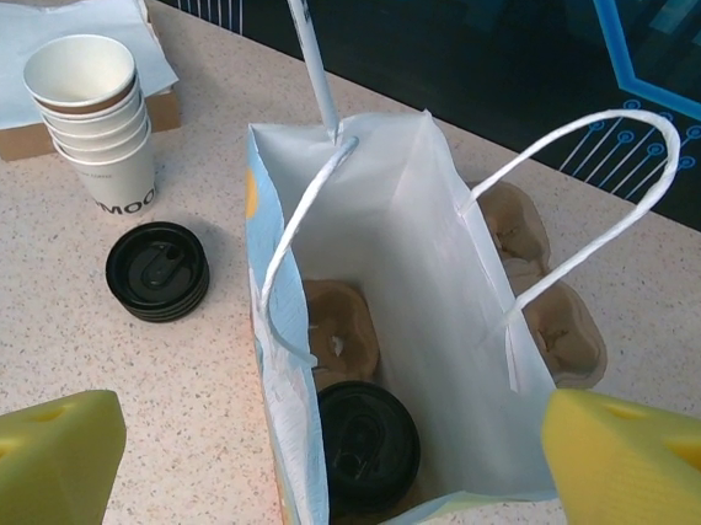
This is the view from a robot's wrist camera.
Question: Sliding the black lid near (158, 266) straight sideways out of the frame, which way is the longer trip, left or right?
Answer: Right

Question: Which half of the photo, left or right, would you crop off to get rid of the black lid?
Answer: Left

